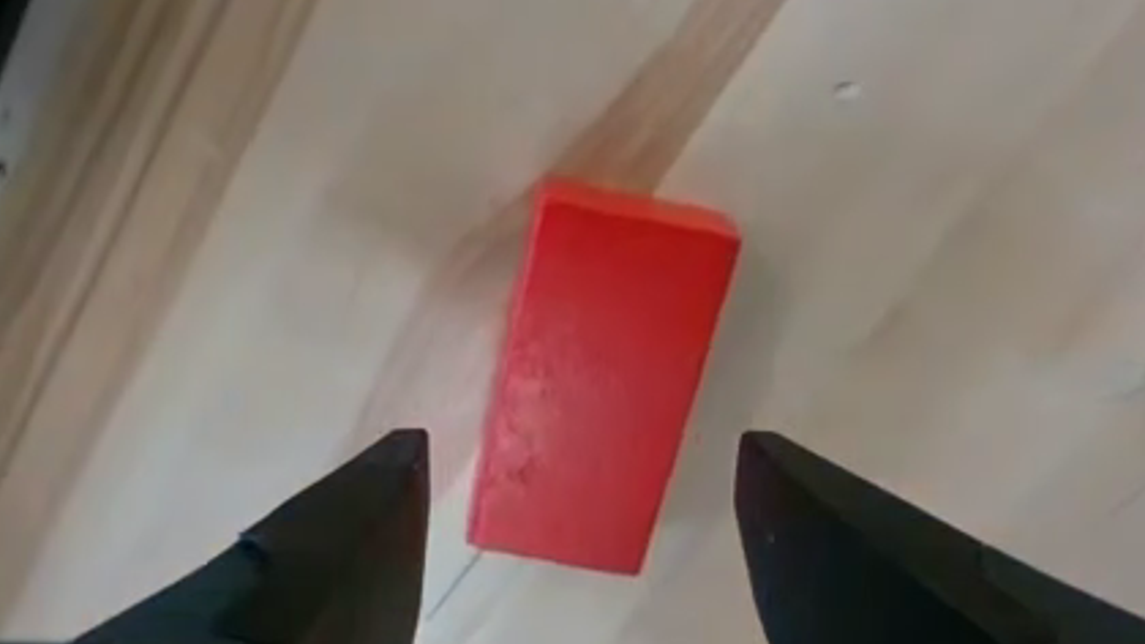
Wider than 54 millimetres? I mean the red block at column 631, row 257.

no

Check the length of the red block at column 631, row 257. Use a full sentence.

The length of the red block at column 631, row 257 is about 60 millimetres.

Estimate the distance from the camera to the red block at column 631, row 257. Use a full sentence.

The red block at column 631, row 257 appears at a camera distance of 127 millimetres.

